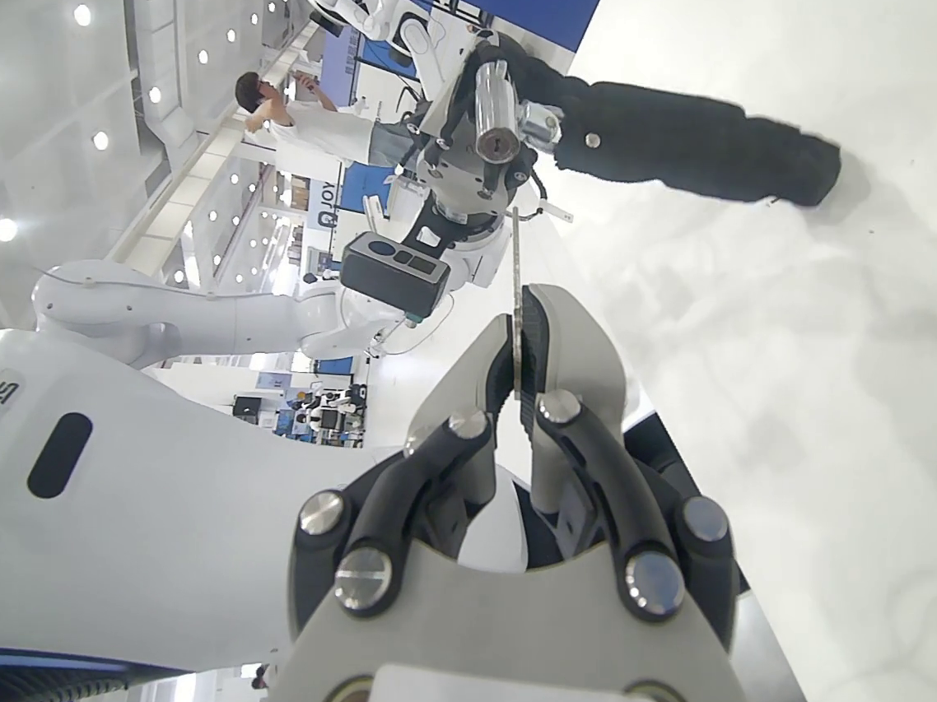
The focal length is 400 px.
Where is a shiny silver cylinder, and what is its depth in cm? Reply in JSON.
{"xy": [497, 141], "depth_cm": 17.0}
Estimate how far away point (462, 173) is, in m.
0.28
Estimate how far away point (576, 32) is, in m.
1.08
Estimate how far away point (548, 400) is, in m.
0.09
